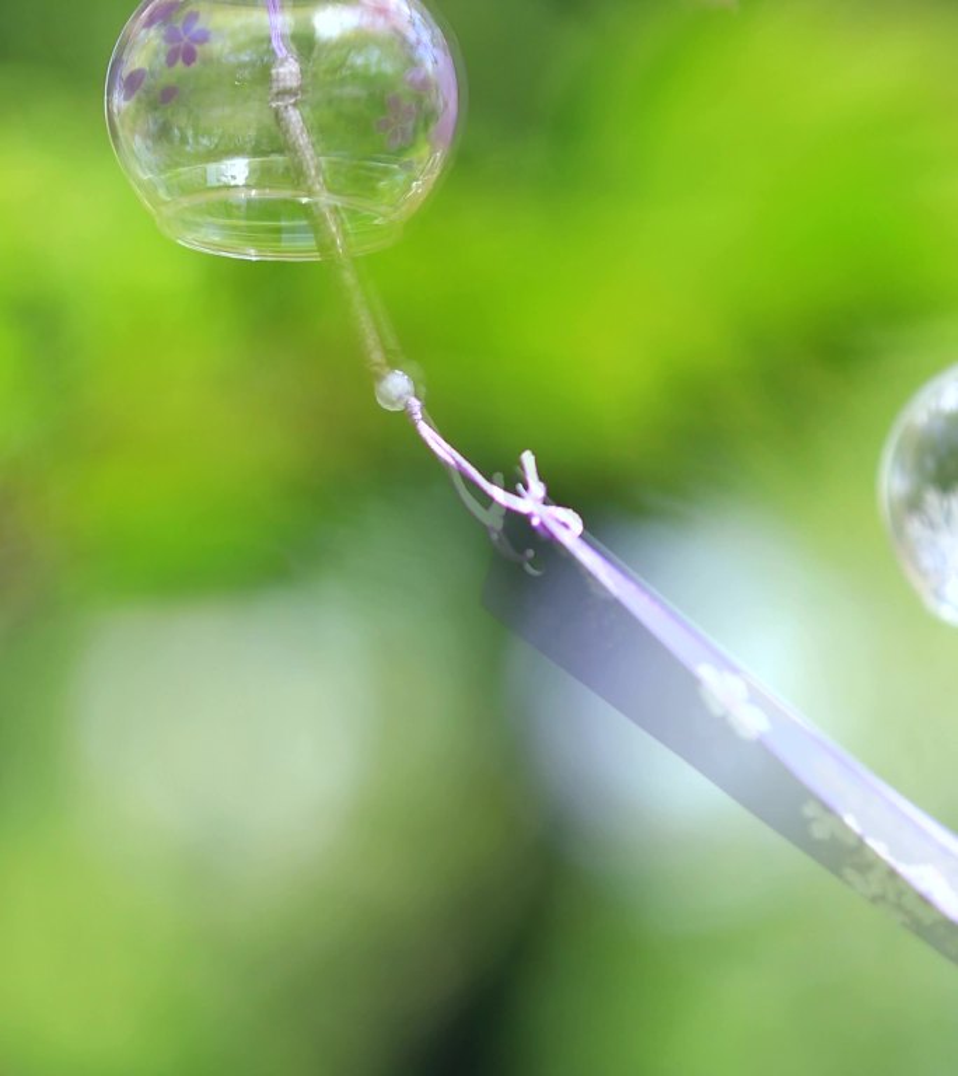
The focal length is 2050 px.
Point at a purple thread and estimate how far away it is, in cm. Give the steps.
Location: (499, 495)
Edge pixels: (406, 412), (580, 537)
Size in the image = sqrt((580 - 406)^2 + (537 - 412)^2) = 214 px
Actual size: about 4.0 cm
Depth = focal length * actual size / size in the image = 2050 * 4.0 / 214 = 38.3 cm
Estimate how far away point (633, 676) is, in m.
0.442
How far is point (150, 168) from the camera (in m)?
0.397
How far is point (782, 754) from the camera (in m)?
0.439
